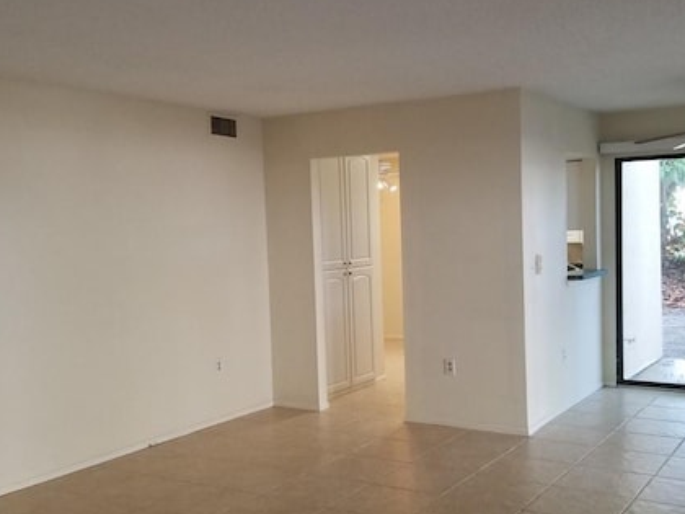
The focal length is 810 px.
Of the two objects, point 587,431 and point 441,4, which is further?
point 587,431

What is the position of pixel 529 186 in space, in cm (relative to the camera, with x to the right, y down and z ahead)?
(127, -48, 546)

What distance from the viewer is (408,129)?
19.1ft

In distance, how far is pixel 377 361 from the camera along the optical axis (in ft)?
24.8

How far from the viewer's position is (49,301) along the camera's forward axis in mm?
4939

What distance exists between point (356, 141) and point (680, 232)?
115 inches

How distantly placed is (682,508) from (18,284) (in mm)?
3819

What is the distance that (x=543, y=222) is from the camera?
5709mm

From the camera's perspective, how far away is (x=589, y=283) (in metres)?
6.64

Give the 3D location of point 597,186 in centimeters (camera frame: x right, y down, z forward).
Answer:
(219, -60, 687)

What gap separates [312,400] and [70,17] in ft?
12.5

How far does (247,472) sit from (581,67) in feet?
10.2

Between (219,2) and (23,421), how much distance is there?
111 inches

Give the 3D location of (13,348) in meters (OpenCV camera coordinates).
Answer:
(-1.88, 0.52, 4.73)

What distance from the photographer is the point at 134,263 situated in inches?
216

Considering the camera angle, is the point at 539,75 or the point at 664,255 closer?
the point at 539,75

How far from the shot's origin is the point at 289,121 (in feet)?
21.0

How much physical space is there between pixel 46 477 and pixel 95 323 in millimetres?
960

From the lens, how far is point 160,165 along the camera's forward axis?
5.67 m

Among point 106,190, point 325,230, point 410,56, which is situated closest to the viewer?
point 410,56

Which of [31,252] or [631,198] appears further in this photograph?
[631,198]

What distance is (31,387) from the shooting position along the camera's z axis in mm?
4828

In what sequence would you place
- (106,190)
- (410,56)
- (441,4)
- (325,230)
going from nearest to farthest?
1. (441,4)
2. (410,56)
3. (106,190)
4. (325,230)
